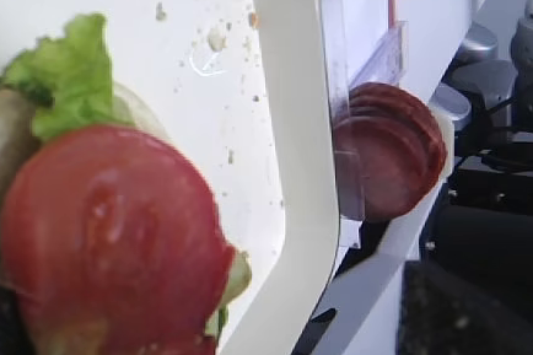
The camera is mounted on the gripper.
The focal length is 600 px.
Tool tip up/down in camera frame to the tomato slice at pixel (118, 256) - up
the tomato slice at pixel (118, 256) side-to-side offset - 2.0 centimetres to the left
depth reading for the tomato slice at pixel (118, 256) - 11.7 centimetres
